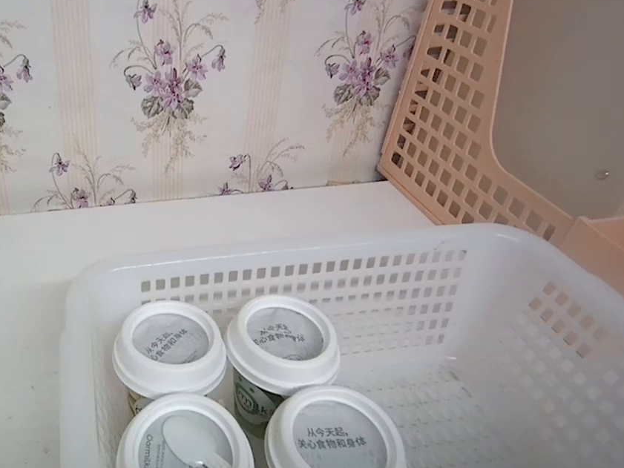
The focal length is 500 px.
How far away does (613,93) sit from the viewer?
51.7cm

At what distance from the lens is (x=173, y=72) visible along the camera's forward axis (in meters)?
0.537

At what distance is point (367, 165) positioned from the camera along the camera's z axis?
0.722 meters

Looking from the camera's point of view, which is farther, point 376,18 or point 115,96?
point 376,18

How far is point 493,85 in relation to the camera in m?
0.563

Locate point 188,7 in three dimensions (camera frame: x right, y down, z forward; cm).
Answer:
(-12.9, -21.9, 51.3)

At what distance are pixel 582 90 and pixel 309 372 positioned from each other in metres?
0.373

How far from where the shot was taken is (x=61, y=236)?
1.554ft

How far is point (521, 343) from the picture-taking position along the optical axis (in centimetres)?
42.6

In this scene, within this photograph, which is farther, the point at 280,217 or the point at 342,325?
the point at 280,217

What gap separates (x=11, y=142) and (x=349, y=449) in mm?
446

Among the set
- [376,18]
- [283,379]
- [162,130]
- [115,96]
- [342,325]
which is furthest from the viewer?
[376,18]

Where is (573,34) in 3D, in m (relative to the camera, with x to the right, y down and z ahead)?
(0.213, -0.162, 0.543)

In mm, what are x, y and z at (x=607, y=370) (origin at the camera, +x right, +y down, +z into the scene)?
(173, 82, 383)

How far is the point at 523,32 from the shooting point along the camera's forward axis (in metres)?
0.580

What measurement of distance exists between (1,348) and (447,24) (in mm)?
542

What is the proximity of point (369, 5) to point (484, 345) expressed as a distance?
364mm

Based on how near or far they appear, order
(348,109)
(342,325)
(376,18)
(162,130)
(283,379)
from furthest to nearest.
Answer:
(348,109), (376,18), (162,130), (342,325), (283,379)

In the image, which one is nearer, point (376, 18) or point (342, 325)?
point (342, 325)

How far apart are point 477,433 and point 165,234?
318 mm

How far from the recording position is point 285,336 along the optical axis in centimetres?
32.9

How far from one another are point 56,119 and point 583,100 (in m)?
0.495

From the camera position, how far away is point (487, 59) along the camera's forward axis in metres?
0.567
